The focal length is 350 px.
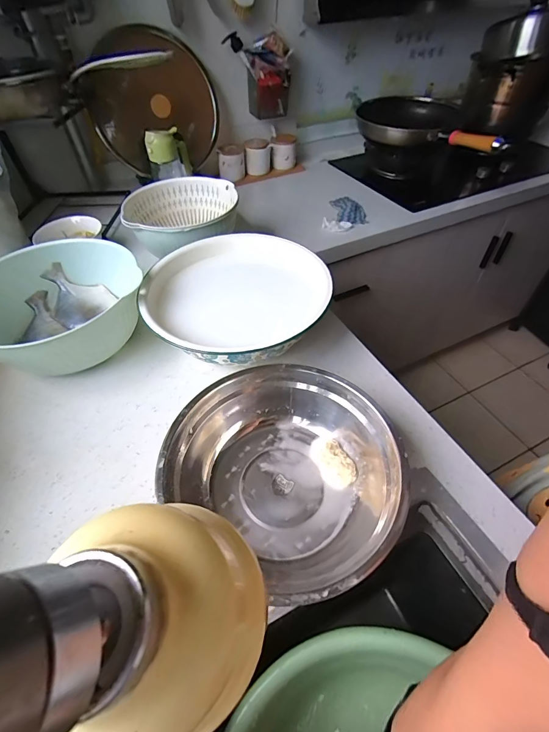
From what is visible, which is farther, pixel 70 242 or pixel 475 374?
pixel 475 374

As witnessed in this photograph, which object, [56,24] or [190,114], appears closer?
[56,24]

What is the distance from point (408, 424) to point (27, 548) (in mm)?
466

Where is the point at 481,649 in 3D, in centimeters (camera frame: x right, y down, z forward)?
(11.5, 15.7, 19.6)

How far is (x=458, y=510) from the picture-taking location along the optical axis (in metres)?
0.394

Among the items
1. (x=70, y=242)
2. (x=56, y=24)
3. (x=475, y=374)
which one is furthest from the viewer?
(x=475, y=374)

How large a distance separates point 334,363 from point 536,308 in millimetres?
1538

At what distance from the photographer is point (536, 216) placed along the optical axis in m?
1.190

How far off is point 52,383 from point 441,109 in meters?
1.434

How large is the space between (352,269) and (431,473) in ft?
2.412

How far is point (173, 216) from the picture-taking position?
2.649 feet

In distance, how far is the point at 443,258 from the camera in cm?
116.9

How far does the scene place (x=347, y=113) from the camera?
48.49 inches

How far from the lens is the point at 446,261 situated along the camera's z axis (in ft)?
3.902

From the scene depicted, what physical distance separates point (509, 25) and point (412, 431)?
4.143ft

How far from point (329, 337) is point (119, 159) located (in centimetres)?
80.3

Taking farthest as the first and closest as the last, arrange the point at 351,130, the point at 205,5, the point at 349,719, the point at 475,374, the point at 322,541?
the point at 475,374 → the point at 351,130 → the point at 205,5 → the point at 349,719 → the point at 322,541

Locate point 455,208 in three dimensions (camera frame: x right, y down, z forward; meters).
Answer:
(0.507, -0.439, 0.989)

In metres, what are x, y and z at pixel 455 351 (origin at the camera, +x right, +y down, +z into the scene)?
(0.831, -0.068, 1.621)

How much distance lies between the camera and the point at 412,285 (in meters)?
1.222

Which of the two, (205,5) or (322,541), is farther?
(205,5)

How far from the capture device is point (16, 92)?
0.631 meters

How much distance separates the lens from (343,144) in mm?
1281
